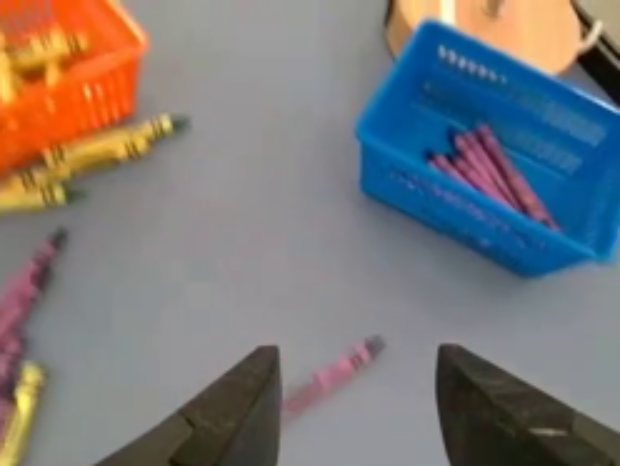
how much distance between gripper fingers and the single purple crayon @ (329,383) around 6.7 inches
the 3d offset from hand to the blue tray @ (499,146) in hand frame right by 4.5 inches / up by 0.8 inches / forward by 10.3 inches
